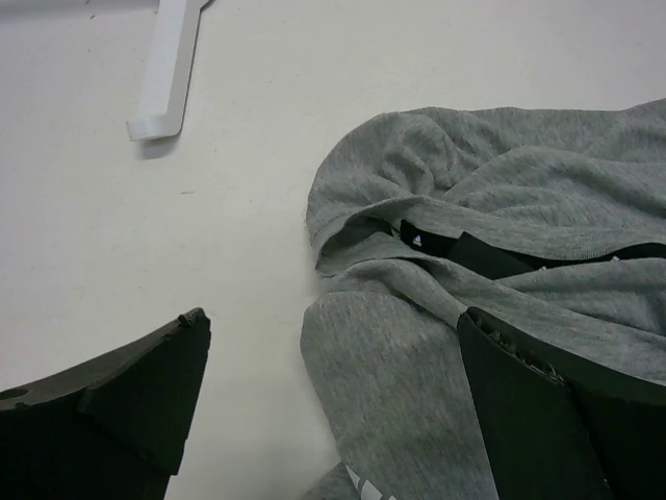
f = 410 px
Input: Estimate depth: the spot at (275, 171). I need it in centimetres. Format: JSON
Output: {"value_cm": 29.1}
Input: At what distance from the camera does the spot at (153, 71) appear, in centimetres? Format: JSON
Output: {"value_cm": 32.4}
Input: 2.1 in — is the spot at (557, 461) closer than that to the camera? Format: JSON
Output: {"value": false}
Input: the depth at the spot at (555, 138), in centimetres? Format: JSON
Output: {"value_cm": 25.1}
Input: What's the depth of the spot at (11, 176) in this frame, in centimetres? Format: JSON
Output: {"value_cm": 33.2}
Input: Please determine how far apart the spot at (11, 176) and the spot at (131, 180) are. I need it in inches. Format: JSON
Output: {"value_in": 4.5}
